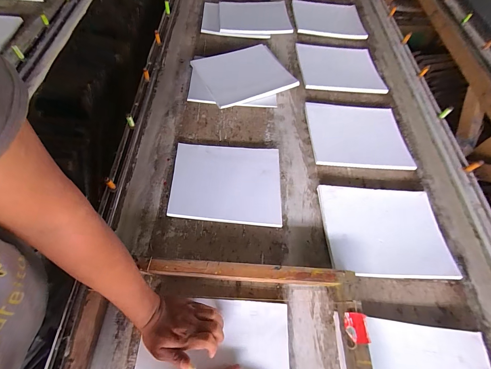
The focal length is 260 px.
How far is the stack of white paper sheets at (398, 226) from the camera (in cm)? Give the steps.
Opposite edges: (319, 185), (461, 278)
Actual span ~ 39.5 cm
Apparent span = sqrt((461 - 319)**2 + (278 - 185)**2) = 170 px
Distance = focal length * actual span / apparent span = 260 * 39.5 / 170 = 60.4 cm
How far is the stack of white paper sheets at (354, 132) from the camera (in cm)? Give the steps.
Opposite edges: (306, 103), (416, 168)
Actual span ~ 37.5 cm
Apparent span = sqrt((416 - 306)**2 + (168 - 103)**2) = 128 px
Distance = focal length * actual span / apparent span = 260 * 37.5 / 128 = 76.2 cm
